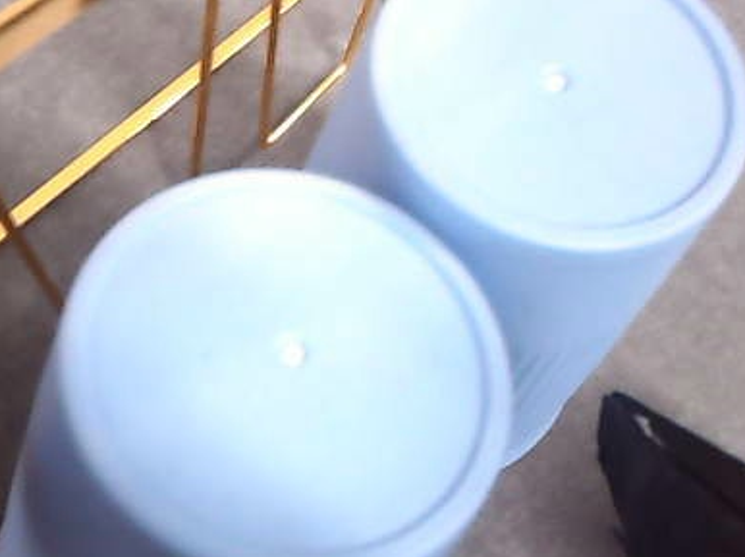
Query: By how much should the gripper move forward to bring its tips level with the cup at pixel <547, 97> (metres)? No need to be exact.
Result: 0.02m
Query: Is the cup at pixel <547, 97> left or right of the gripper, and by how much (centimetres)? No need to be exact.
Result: right by 4cm
